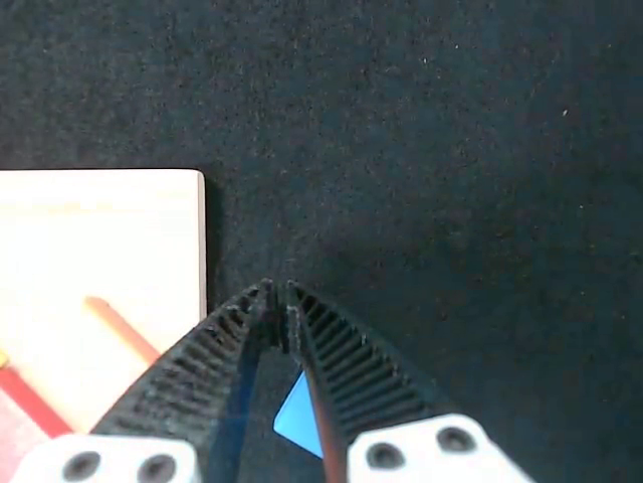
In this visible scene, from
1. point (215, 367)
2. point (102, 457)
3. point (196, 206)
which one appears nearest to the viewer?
point (102, 457)

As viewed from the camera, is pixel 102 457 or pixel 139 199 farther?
pixel 139 199

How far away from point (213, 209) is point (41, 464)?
0.295ft

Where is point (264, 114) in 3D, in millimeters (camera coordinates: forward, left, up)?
(150, 17, 39)

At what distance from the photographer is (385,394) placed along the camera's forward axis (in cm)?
8.9

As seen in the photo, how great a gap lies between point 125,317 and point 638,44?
0.628ft

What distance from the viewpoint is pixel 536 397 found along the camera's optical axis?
14.7 centimetres

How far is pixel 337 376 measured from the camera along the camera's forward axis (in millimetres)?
95

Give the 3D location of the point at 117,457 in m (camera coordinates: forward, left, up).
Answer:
(0.073, 0.032, -0.035)

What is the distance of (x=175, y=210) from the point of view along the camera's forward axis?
147 mm

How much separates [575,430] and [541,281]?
0.049 metres

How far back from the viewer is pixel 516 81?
15.0cm

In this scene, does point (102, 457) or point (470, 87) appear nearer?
point (102, 457)

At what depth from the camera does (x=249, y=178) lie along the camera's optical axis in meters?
0.149

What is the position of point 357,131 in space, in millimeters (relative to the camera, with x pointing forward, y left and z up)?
(150, -14, 34)

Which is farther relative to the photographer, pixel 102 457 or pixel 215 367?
pixel 215 367

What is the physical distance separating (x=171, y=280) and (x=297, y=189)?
0.050 metres

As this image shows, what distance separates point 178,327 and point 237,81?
83 mm

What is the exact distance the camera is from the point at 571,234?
14.9 centimetres

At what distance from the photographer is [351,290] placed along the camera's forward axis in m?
0.148

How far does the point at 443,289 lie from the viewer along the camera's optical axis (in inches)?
5.83

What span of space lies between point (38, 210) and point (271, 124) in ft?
0.264

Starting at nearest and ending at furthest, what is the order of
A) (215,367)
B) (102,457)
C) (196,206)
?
1. (102,457)
2. (215,367)
3. (196,206)
